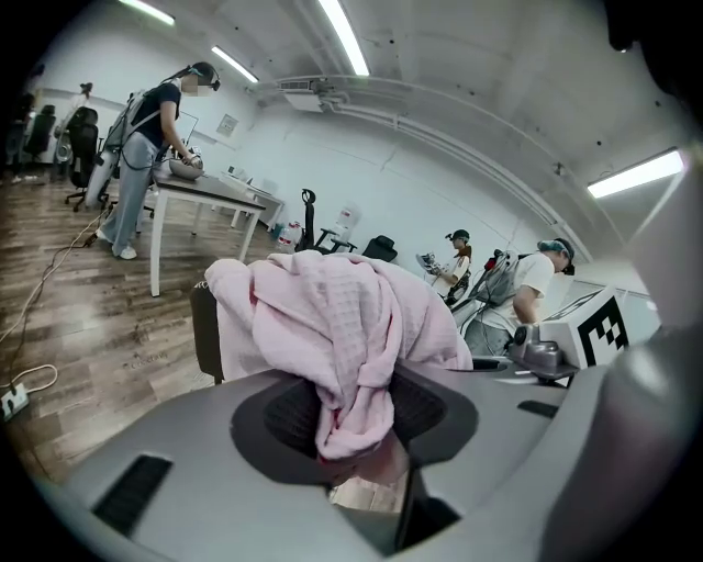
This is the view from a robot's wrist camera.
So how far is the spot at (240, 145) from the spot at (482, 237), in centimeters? ~602.6 centimeters.
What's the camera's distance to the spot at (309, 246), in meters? ~1.830 meters.
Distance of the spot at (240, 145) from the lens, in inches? ~129.0 inches.
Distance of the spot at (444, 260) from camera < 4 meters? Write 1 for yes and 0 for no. 1
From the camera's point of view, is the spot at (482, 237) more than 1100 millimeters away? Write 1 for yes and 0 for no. 1
